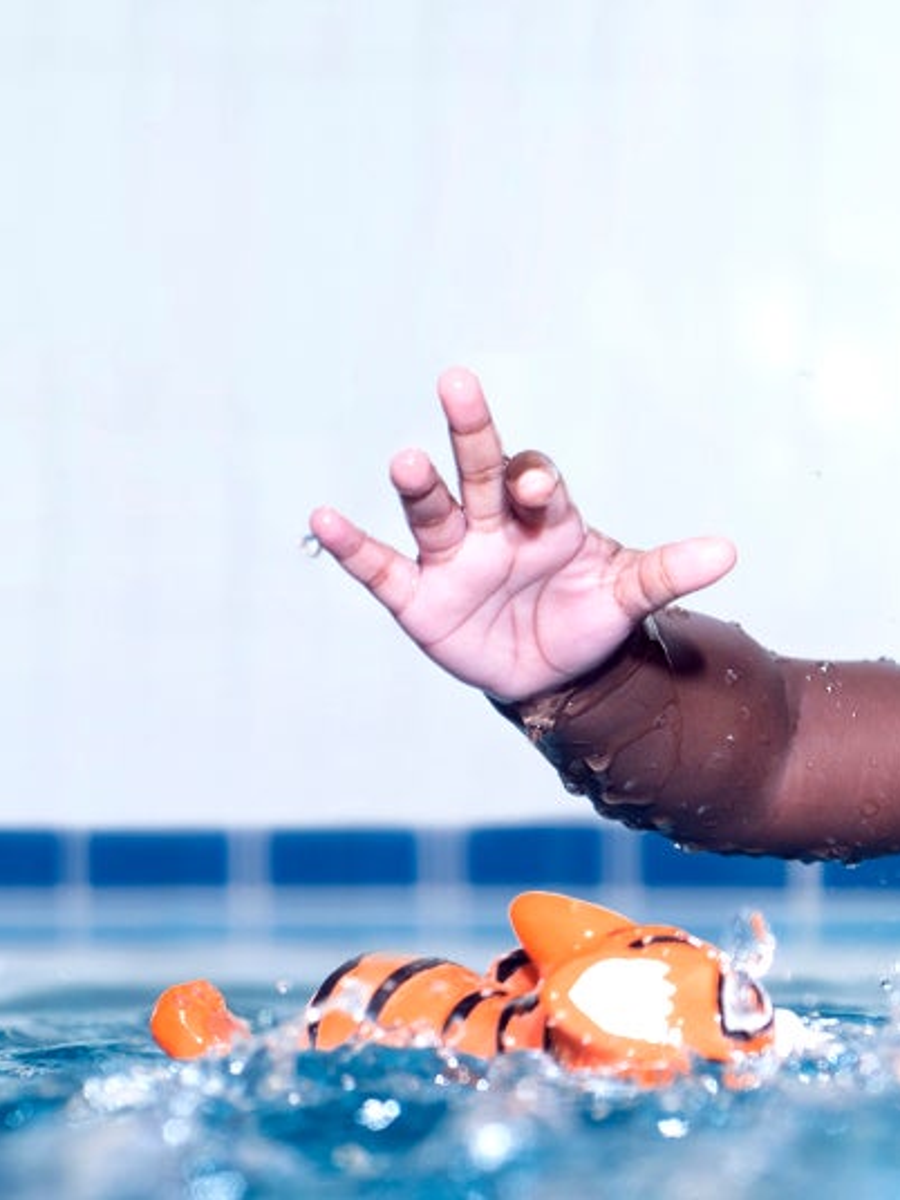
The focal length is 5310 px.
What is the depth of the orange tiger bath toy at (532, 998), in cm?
111.7
